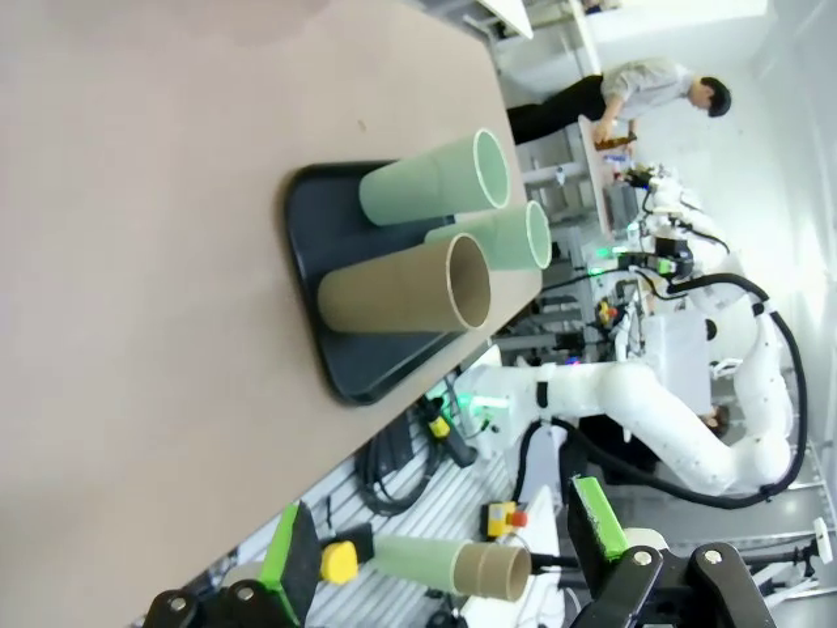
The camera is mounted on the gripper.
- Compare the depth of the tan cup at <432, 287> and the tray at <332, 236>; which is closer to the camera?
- The tan cup
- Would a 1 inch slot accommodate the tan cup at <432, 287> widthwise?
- No
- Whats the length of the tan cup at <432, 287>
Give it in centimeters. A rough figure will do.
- 17 centimeters
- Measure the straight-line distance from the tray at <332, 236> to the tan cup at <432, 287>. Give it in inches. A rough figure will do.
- 7 inches
